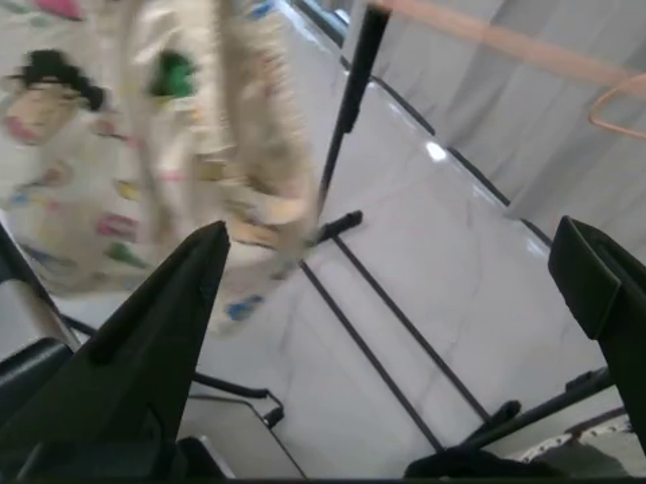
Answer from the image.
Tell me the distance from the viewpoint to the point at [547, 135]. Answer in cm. 137.3 centimetres
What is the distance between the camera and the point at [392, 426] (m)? 1.083 metres
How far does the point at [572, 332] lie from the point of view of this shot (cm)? 133.4 centimetres
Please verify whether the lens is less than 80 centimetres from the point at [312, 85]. nope
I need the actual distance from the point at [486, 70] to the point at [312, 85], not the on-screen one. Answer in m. 0.677 metres
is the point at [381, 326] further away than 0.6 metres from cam yep
